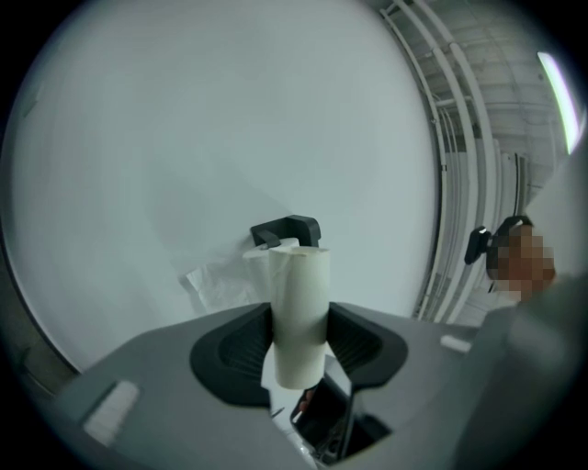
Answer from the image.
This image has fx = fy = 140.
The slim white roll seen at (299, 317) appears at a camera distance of 0.08 metres.
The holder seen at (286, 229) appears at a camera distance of 0.29 metres.
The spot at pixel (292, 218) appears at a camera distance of 0.26 metres.
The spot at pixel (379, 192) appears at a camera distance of 0.40 metres.
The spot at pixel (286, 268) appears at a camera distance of 0.08 metres.
